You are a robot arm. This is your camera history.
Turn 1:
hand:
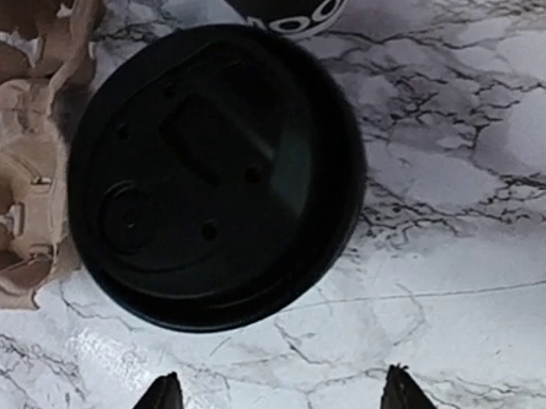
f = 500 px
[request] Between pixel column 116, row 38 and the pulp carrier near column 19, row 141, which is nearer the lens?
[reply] The pulp carrier near column 19, row 141
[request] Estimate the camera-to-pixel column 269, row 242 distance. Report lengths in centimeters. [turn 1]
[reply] 11.7 centimetres
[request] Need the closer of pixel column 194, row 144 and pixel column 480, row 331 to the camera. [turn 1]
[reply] Pixel column 194, row 144
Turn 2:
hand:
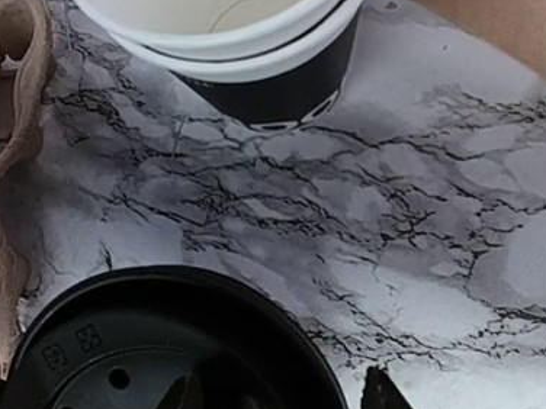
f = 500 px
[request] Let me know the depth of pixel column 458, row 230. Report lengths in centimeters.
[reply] 21.0 centimetres
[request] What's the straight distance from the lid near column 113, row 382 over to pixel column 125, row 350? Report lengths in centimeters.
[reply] 0.8 centimetres
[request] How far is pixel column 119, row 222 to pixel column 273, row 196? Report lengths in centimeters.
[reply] 7.5 centimetres
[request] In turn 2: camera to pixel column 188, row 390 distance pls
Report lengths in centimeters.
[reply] 8.9 centimetres
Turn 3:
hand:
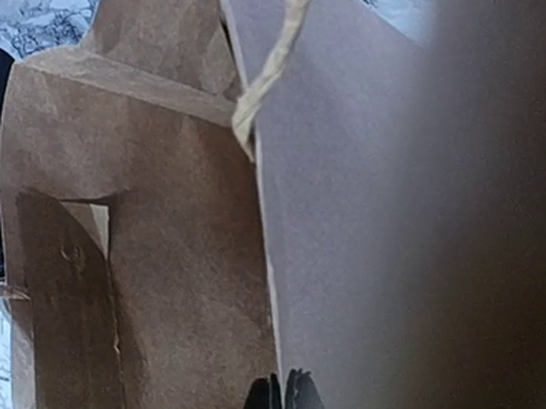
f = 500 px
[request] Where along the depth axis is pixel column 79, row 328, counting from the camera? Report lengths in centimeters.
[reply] 16.6 centimetres
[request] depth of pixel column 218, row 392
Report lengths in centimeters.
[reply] 16.8 centimetres
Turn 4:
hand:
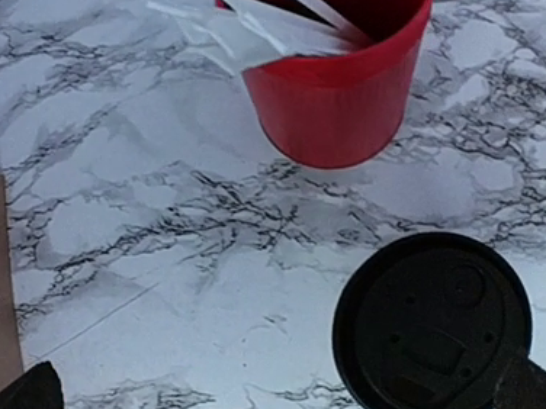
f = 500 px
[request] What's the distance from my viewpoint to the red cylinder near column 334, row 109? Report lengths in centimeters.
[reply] 24.1 centimetres
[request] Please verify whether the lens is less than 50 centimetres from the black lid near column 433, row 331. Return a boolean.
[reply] True
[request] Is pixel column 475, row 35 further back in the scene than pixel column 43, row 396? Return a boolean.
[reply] True
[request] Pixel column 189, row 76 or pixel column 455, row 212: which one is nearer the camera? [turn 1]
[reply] Pixel column 189, row 76
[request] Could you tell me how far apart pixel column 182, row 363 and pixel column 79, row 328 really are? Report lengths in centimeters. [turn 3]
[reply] 3.8 centimetres
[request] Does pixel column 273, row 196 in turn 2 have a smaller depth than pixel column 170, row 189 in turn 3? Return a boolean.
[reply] False
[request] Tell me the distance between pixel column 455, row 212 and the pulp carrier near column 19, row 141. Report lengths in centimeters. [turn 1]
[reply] 22.5 centimetres
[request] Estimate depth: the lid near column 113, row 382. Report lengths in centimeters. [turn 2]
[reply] 10.0 centimetres
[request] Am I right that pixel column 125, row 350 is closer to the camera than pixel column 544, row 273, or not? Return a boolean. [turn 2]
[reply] True
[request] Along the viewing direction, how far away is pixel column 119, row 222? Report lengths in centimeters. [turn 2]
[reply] 23.3 centimetres
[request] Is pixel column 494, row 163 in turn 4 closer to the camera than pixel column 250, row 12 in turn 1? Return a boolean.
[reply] False
